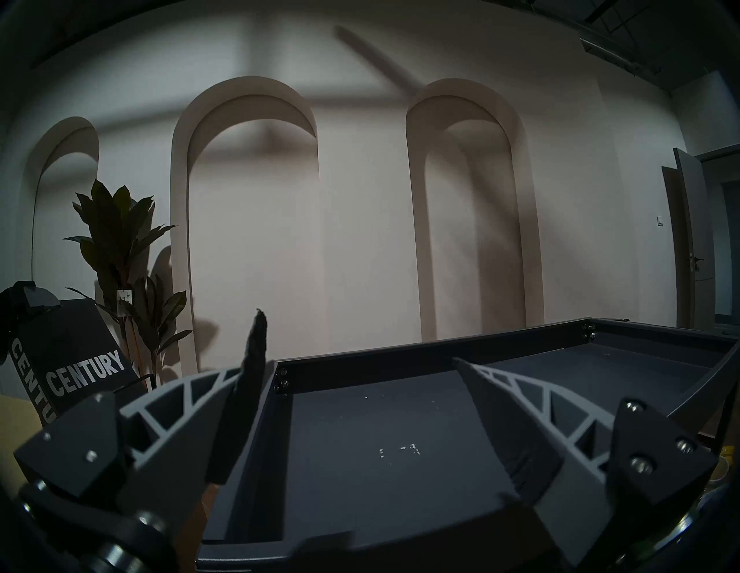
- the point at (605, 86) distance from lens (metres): 1.926
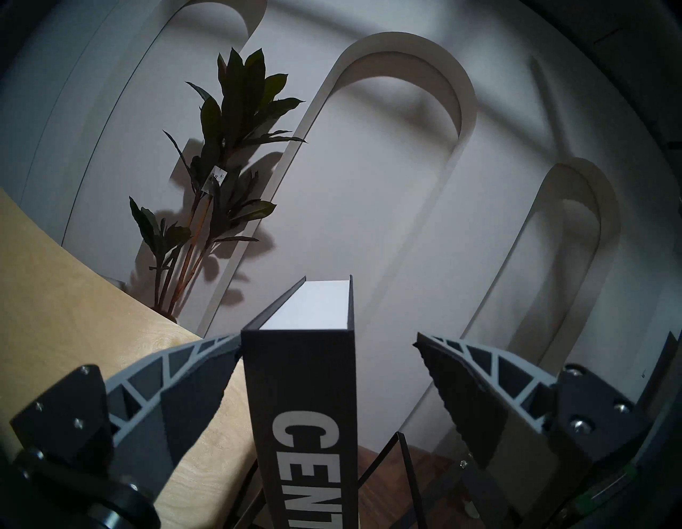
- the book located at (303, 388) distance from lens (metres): 0.101
